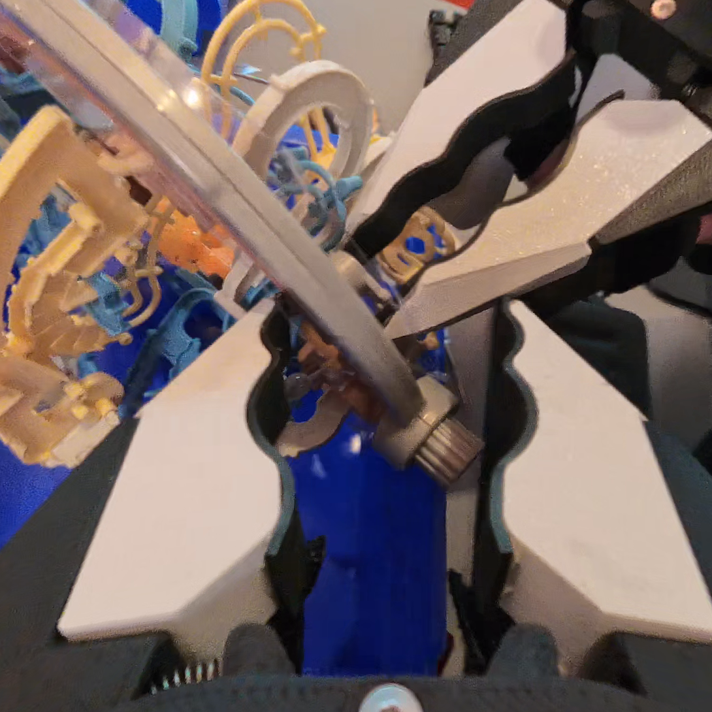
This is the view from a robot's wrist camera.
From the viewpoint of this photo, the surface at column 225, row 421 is 9.2 centimeters away.
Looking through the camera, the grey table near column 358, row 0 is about 42.3 centimeters away.
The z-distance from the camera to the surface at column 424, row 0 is 43.8 centimeters.
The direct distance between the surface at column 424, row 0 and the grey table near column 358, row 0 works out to 5.8 centimeters.
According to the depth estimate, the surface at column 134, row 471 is 8.4 centimeters from the camera.
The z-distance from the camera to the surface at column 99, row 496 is 8.0 centimeters.
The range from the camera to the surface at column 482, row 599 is 26.2 centimeters.
